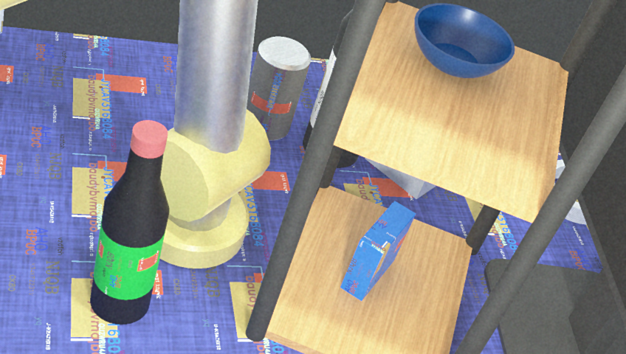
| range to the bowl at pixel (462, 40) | 910 mm |
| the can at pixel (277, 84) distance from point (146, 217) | 343 mm |
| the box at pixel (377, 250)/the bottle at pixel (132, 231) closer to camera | the bottle |
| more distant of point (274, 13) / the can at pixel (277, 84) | point (274, 13) |
